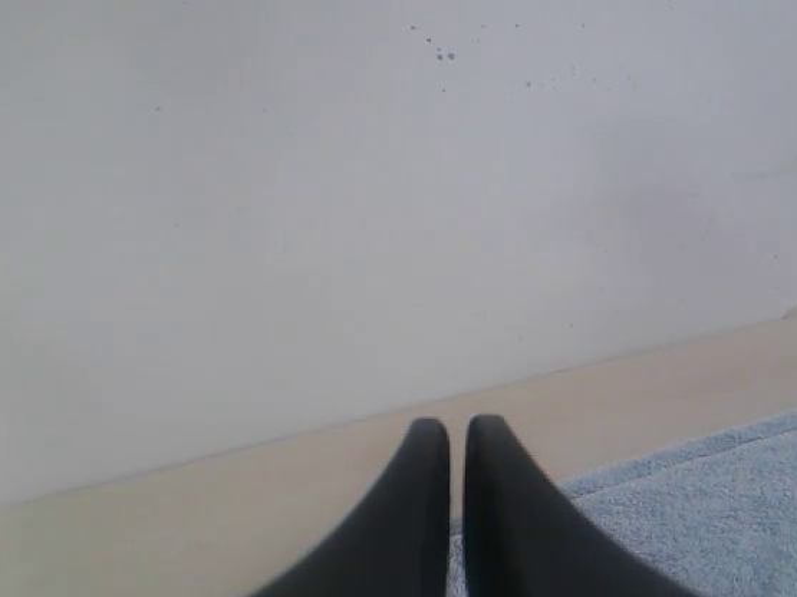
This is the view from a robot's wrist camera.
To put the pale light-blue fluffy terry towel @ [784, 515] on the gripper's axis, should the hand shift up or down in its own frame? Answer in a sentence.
It's down in the gripper's frame.
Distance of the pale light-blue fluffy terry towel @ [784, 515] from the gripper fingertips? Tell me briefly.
0.394 m from the fingertips.
